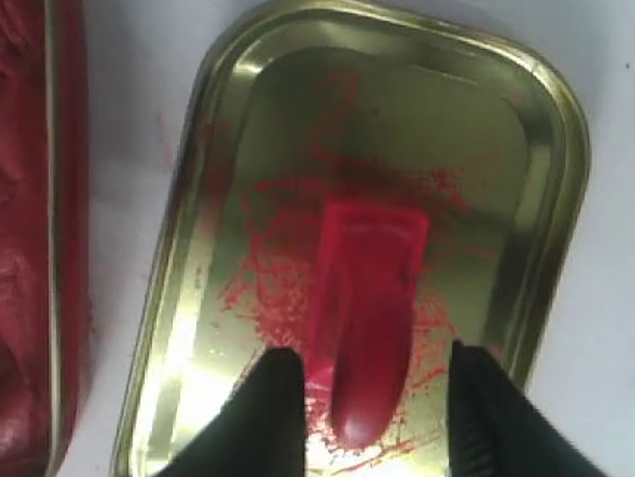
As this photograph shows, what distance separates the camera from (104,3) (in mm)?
154

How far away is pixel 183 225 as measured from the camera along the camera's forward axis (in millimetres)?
161

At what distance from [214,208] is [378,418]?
6.4cm

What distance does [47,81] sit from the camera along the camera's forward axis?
0.453 ft

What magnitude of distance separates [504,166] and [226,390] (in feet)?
0.267

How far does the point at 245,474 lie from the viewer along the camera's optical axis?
82 mm

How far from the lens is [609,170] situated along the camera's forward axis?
162 millimetres

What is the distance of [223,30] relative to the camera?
15.5cm

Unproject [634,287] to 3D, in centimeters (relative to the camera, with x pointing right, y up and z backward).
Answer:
(7.5, -1.2, -16.8)

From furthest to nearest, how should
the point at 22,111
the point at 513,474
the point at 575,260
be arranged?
the point at 575,260 > the point at 22,111 > the point at 513,474

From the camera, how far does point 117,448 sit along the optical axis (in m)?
0.172

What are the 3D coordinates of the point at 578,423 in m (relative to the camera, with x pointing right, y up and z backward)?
(0.063, -0.045, -0.175)

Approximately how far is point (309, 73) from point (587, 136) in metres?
0.062

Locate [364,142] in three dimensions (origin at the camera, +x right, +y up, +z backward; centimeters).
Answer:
(1.0, 2.1, -16.0)

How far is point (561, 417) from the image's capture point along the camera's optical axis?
0.573 ft

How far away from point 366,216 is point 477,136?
0.111 feet

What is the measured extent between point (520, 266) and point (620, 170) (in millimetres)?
32

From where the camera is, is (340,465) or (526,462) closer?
(526,462)

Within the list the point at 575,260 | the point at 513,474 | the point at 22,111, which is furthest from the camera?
the point at 575,260

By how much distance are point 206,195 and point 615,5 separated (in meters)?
0.099

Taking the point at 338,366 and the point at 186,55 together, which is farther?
the point at 186,55

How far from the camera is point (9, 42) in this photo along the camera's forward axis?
144 mm

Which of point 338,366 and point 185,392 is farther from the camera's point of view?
point 185,392
